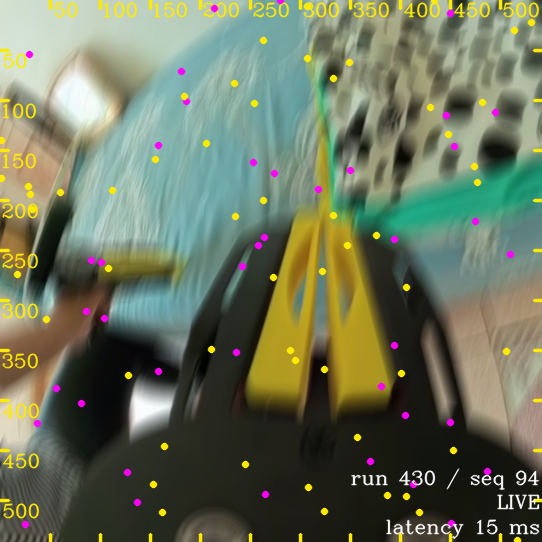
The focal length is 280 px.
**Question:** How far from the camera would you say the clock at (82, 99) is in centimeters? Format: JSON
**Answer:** {"result_cm": 114.2}

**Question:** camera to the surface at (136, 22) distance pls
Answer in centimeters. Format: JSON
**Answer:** {"result_cm": 85.7}

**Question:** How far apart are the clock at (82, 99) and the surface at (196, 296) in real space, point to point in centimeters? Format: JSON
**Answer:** {"result_cm": 138.9}

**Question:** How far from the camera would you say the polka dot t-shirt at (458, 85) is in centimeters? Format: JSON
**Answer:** {"result_cm": 18.9}

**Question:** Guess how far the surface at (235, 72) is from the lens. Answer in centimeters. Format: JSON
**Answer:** {"result_cm": 69.1}

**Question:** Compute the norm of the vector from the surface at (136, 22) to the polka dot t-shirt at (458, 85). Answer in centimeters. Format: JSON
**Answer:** {"result_cm": 134.1}

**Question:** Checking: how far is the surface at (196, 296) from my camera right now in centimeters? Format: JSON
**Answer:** {"result_cm": 50.9}

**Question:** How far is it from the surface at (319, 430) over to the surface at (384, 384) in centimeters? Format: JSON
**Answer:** {"result_cm": 2.1}

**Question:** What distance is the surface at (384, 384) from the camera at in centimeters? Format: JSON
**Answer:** {"result_cm": 6.3}

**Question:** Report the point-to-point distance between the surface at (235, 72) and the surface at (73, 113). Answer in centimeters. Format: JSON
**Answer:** {"result_cm": 114.1}

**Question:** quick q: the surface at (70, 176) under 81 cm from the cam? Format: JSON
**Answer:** {"result": false}

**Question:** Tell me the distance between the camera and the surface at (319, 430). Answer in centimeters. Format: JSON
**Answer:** {"result_cm": 5.3}

